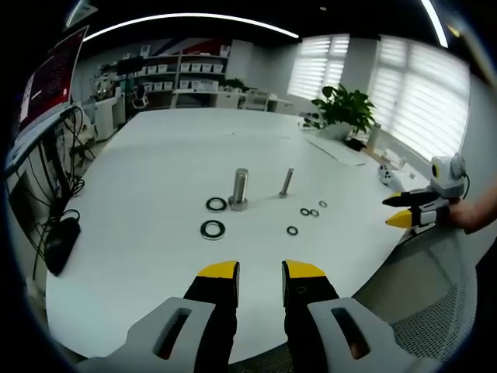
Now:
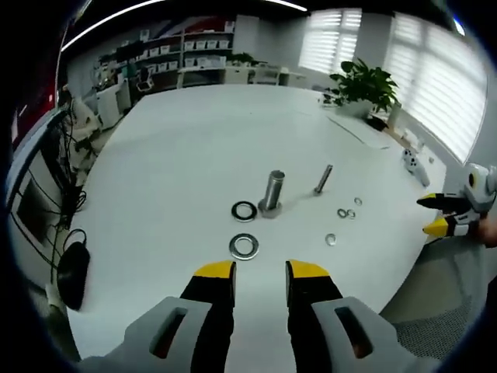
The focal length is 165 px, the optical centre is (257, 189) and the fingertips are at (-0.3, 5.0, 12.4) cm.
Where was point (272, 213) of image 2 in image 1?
[240, 207]
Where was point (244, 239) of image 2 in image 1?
[213, 224]
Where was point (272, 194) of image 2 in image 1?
[239, 188]
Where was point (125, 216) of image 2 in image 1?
[116, 204]
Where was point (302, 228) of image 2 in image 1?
[266, 221]
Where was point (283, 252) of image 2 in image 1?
[246, 237]
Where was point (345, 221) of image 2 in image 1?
[307, 218]
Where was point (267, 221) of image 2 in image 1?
[235, 213]
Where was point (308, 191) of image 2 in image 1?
[274, 194]
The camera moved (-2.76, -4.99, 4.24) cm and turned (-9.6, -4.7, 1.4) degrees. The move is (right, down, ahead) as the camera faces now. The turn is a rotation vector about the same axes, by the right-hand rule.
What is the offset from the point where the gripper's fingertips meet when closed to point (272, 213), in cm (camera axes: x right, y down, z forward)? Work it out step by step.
In image 1: (240, 207)
Lens distortion: small
With the camera's turn undone = (240, 207) rotated by (9.6, 4.7, -1.4) degrees = (254, 179)
Disparity in y = 179 − 213 = -34 px
Pixels from centre = 179 − 189 = -10 px
Depth = (focal length × move down − pixels from centre × move ahead) / disparity = (165 × (-4.99) − (-10) × 4.24) / (-34) = (-823.35 − (-42.4)) / (-34) = -780.95 / (-34) = 23.0 cm
Right of the camera = (x − centre x) × depth / focal length = (272 − 257) × 23.0 / 165 = 2.1 cm
Down from the camera = (y − centre y) × depth / focal length = (213 − 189) × 23.0 / 165 = 3.3 cm
From the fingertips = (right, down, depth) − fingertips = (2.1, 3.3, 23.0) − (-0.3, 5.0, 12.4) = (2.4, -1.7, 10.6) cm
Would the fingertips close on that exact spot? no
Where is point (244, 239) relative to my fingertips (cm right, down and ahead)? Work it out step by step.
In image 1: (213, 224)
Lens distortion: small
With the camera's turn undone = (213, 224) rotated by (9.6, 4.7, -1.4) degrees = (229, 196)
Disparity in y = 196 − 239 = -43 px
Pixels from centre = 196 − 189 = 7 px
Depth = (focal length × move down − pixels from centre × move ahead) / disparity = (165 × (-4.99) − 7 × 4.24) / (-43) = (-823.35 − 29.68) / (-43) = -853.03 / (-43) = 19.8 cm
Right of the camera ≈ -1.5 cm
Down from the camera ≈ 6.2 cm
From the fingertips = (right, down, depth) − fingertips = (-1.5, 6.2, 19.8) − (-0.3, 5.0, 12.4) = (-1.2, 1.2, 7.4) cm
Would the fingertips close on that exact spot? no
